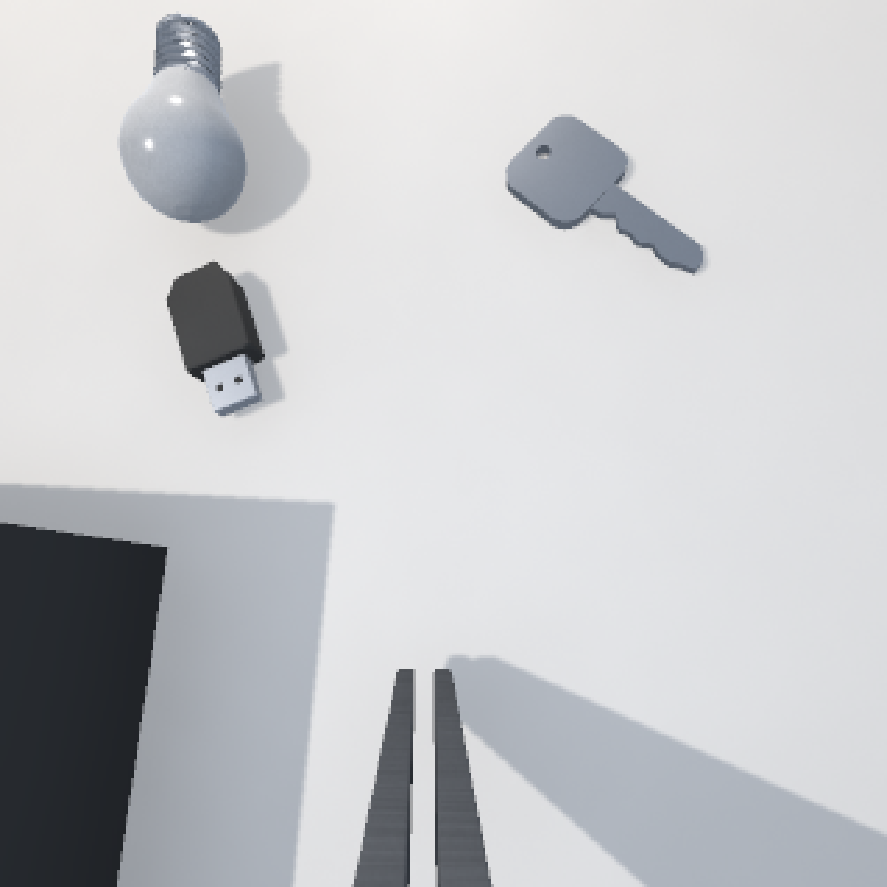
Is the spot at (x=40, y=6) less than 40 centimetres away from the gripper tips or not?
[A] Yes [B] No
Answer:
A
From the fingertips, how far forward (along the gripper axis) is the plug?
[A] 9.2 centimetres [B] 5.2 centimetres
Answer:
B
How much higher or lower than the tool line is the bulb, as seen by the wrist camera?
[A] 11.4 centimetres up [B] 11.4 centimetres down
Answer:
A
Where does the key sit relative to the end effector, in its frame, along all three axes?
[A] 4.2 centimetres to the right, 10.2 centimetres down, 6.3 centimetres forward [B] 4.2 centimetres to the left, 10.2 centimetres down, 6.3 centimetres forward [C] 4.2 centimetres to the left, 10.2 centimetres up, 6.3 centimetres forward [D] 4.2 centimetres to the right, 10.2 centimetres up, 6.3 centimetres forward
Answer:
D
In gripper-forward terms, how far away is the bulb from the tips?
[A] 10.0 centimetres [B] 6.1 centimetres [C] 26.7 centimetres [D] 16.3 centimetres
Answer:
B
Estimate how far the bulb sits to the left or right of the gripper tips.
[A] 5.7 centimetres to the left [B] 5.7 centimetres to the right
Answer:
A
